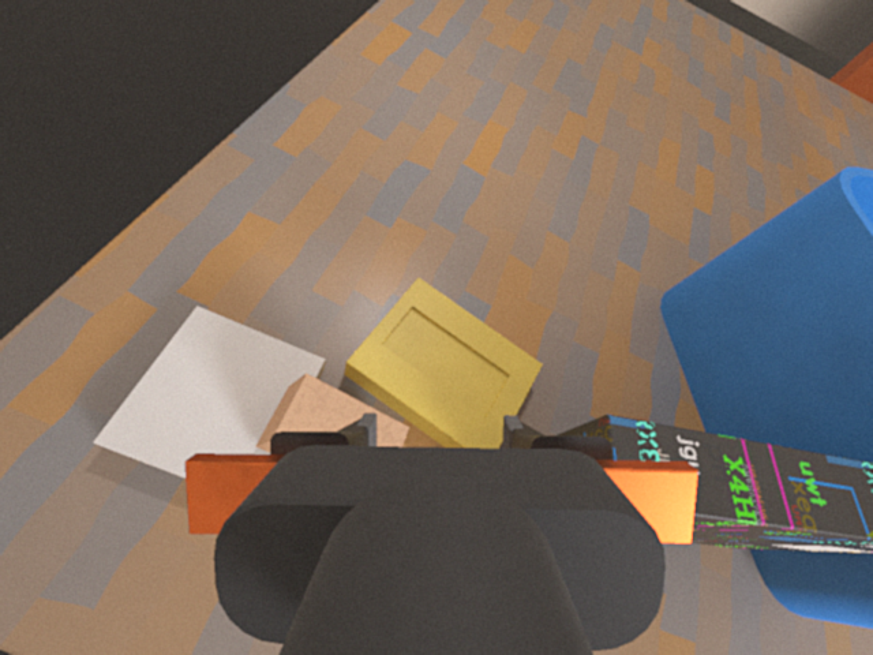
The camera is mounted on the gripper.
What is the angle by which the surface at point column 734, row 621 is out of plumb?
~90 degrees
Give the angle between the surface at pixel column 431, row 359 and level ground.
~0 degrees
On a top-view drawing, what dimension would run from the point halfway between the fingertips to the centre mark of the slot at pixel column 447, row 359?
~91 millimeters
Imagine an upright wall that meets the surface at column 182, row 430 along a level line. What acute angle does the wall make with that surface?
~90 degrees
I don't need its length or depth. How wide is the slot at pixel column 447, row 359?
~41 millimeters
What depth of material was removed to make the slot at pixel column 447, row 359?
~3 millimeters
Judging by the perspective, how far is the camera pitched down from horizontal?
~60 degrees
